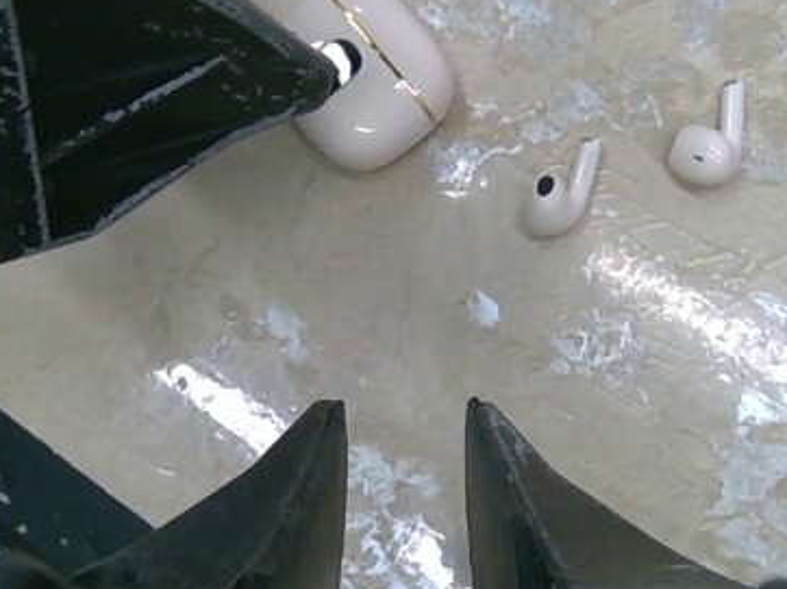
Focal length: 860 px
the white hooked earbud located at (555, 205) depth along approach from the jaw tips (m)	0.087
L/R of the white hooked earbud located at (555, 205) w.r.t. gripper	right
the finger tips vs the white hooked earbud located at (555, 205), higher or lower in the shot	lower
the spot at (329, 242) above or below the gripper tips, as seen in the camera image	above
